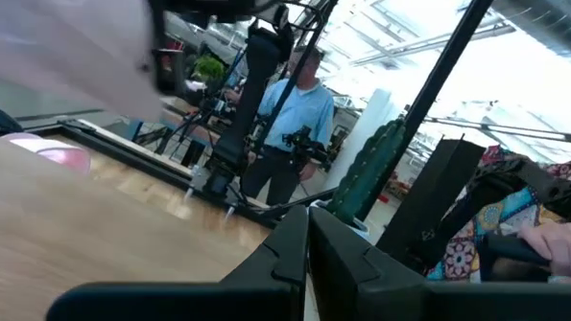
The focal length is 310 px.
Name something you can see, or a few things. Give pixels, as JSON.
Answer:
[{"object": "blue shirt", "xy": [297, 102]}]

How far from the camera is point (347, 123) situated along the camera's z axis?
15.031 ft

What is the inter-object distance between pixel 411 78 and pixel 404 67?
174 millimetres

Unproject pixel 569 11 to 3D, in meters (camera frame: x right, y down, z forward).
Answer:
(1.833, -0.965, 2.020)

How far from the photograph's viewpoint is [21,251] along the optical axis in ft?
0.495

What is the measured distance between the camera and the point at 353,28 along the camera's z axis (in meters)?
4.408

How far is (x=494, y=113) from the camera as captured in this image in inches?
156.56

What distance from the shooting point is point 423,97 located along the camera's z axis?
73.3 centimetres

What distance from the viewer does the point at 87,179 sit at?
247mm

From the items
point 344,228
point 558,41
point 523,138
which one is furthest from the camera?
point 523,138

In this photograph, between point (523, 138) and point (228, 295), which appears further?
point (523, 138)

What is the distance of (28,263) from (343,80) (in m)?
4.704

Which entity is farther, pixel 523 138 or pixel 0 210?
pixel 523 138

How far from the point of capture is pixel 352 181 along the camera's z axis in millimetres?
624

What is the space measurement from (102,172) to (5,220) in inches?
19.90

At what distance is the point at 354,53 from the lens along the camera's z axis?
445.6 centimetres

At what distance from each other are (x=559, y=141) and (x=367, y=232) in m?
4.250

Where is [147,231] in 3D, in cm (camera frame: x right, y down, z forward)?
(-9.9, 5.1, 22.1)
